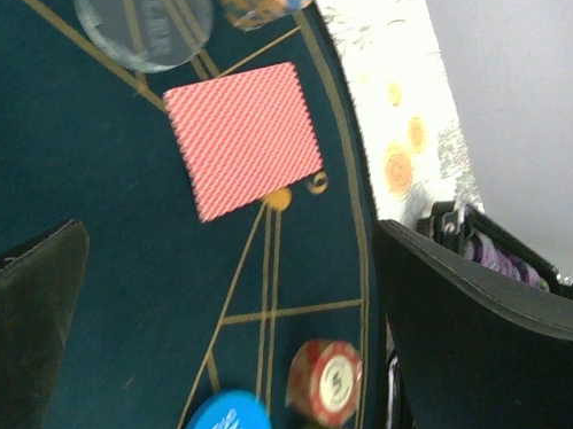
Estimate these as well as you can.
- Compute the depth of the blue disc at 231,412 in camera coordinates. A rough figure will do. Don't use digits.
- twenty-two centimetres
